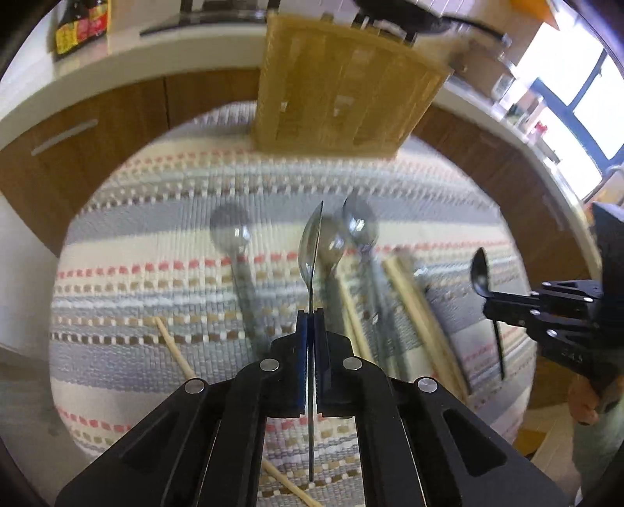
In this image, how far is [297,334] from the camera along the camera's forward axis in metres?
0.096

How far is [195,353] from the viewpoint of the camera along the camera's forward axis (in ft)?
0.460

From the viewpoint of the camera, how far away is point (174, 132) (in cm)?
22.0

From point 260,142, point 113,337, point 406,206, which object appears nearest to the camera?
point 113,337

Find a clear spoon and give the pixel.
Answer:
(312, 249)

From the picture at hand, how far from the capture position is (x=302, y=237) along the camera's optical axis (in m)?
0.196

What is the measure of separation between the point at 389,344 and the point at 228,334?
0.123 metres

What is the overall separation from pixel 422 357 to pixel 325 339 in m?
0.135

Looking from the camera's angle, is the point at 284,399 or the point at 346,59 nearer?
the point at 284,399

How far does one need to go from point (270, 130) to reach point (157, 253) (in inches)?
6.03

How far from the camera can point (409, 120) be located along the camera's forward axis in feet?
0.736

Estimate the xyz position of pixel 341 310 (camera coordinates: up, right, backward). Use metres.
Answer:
(-0.039, 0.023, -0.179)

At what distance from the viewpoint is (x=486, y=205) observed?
31.1 centimetres

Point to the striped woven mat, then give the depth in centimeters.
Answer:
(156, 273), 15.5 centimeters

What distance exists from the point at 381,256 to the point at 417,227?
66 millimetres

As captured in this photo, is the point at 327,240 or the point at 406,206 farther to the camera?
the point at 406,206

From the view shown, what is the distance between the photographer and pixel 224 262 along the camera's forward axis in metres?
0.173

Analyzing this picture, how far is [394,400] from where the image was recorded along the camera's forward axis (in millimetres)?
59

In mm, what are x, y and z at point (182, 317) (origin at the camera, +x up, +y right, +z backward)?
(-41, -91, -148)

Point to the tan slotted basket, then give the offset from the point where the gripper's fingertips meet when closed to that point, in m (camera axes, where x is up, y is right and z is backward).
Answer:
[343,96], offset (0.183, 0.029, -0.051)
